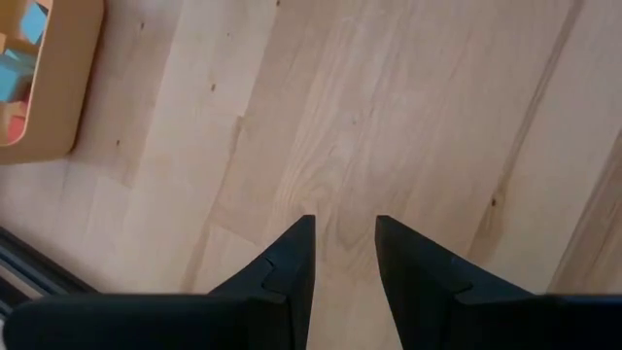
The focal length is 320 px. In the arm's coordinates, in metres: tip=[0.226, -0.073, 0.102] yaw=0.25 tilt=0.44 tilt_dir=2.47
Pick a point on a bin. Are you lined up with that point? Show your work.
Bin: at (44, 87)
Where the gripper would land: (374, 204)
Offset right in the picture ≈ -0.275 m
Offset up in the picture ≈ 0.097 m
Picture right, in the arm's axes = (cos(yaw), sin(yaw)) = (cos(0.25), sin(0.25)) = (0.969, 0.247)
Picture up, in the arm's axes = (-sin(yaw), cos(yaw)) = (-0.247, 0.969)
Move = offset right × picture right + offset up × picture up = -0.275 × (0.969, 0.247) + 0.097 × (-0.247, 0.969) = (-0.290, 0.026) m
New position = tip + move = (0.226, -0.073) + (-0.290, 0.026) = (-0.064, -0.047) m
Length of the move = √((-0.290)² + 0.026²) = 0.291 m
Lined up (within 0.02 m)? 0.291 ≥ 0.02, so no
